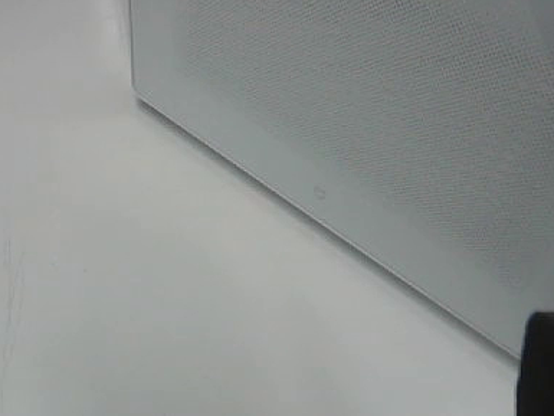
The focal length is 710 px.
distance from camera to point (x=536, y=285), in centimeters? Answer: 37.1 cm.
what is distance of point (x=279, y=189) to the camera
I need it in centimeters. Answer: 48.2 cm.
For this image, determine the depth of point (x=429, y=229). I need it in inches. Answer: 15.9 in.
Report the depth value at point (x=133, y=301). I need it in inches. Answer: 16.9 in.
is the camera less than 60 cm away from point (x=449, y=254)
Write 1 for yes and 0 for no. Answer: 1
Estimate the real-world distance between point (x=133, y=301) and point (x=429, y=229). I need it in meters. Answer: 0.180 m.
